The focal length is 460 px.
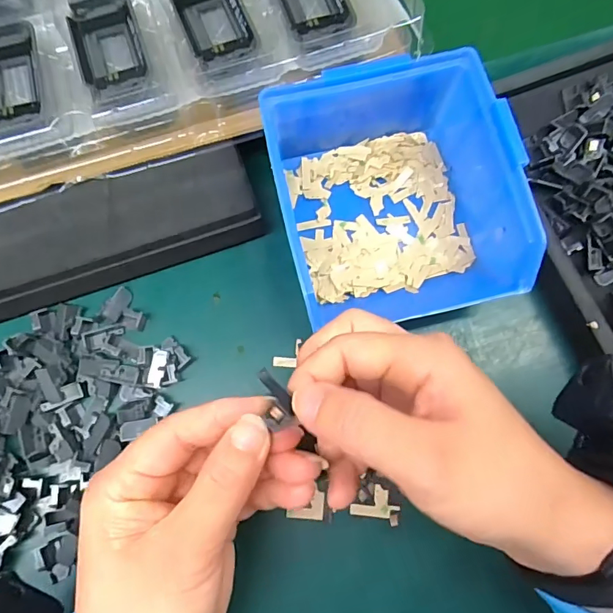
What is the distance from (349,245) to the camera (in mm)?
282

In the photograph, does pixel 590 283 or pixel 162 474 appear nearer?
pixel 162 474

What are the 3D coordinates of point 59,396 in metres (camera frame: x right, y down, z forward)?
(-0.141, 0.051, 0.261)

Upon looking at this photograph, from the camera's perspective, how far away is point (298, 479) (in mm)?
185

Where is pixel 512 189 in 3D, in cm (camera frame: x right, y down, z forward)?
(10.5, -6.0, 23.3)

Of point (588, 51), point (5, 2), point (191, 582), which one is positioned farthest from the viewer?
point (588, 51)

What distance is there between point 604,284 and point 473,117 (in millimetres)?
125

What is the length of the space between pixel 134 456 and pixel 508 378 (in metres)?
0.21

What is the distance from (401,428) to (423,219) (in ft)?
0.56

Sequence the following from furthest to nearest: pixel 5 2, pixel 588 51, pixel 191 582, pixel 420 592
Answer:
1. pixel 588 51
2. pixel 5 2
3. pixel 420 592
4. pixel 191 582

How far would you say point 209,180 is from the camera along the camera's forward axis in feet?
0.87

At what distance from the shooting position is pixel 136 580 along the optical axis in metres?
0.16

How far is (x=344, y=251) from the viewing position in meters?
0.28

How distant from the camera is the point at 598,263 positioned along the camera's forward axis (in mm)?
269

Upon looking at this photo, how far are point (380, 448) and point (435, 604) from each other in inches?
5.52

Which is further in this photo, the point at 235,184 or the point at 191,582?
the point at 235,184

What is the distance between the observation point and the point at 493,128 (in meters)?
0.23

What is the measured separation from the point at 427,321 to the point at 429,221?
63mm

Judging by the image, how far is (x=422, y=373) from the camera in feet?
0.56

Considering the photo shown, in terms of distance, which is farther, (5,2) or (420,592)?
(5,2)

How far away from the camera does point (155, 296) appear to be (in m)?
0.28

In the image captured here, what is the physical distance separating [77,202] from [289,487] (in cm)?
20.0

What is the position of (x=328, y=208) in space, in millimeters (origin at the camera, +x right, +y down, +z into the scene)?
(14, -62, 288)
